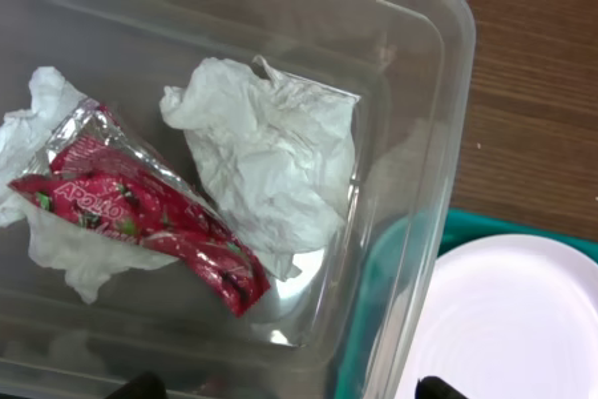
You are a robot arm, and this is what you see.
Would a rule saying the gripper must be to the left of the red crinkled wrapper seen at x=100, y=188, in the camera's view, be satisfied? No
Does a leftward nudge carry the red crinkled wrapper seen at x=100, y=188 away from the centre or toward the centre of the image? Away from the centre
